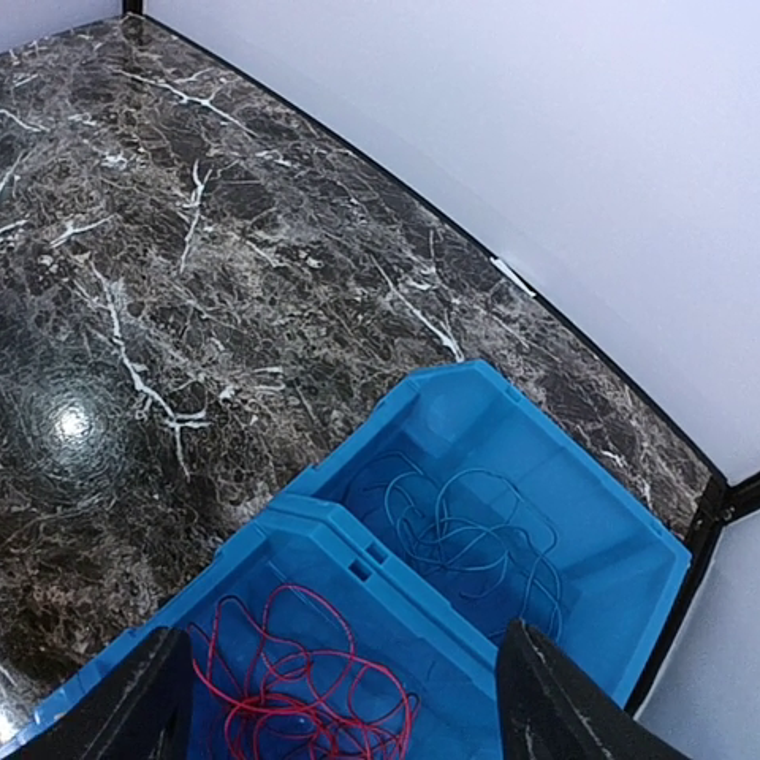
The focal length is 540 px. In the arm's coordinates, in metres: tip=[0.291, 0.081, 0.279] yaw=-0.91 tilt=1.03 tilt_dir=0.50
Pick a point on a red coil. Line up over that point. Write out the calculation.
Red coil: at (279, 692)
Going straight down, the gripper lands at: (246, 674)
Gap right in the picture ≈ 0.022 m
Gap up in the picture ≈ -0.011 m
Picture right, in the arm's axes = (cos(yaw), sin(yaw)) = (cos(-0.91), sin(-0.91)) = (0.614, -0.790)
Picture up, in the arm's axes = (-sin(yaw), cos(yaw)) = (0.790, 0.614)
Move = gap right × picture right + gap up × picture up = 0.022 × (0.614, -0.790) + (-0.011) × (0.790, 0.614) = (0.005, -0.024) m
Goal = tip + move = (0.291, 0.081) + (0.005, -0.024) = (0.296, 0.057) m
Length of the move = √(0.005² + (-0.024)²) = 0.025 m
Lined up to begin with (within 0.02 m)? 0.025 ≥ 0.02, so no
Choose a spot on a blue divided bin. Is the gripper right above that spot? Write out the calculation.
Blue divided bin: at (458, 471)
Going straight down, the gripper lands at: (246, 674)
Gap right in the picture ≈ 0.150 m
Gap up in the picture ≈ 0.151 m
Picture right, in the arm's axes = (cos(yaw), sin(yaw)) = (cos(-0.91), sin(-0.91)) = (0.614, -0.790)
Picture up, in the arm's axes = (-sin(yaw), cos(yaw)) = (0.790, 0.614)
Move = gap right × picture right + gap up × picture up = 0.150 × (0.614, -0.790) + 0.151 × (0.790, 0.614) = (0.211, -0.026) m
Goal = tip + move = (0.291, 0.081) + (0.211, -0.026) = (0.502, 0.055) m
Length of the move = √(0.211² + (-0.026)²) = 0.213 m
Lined up (within 0.02 m)? 0.213 ≥ 0.02, so no
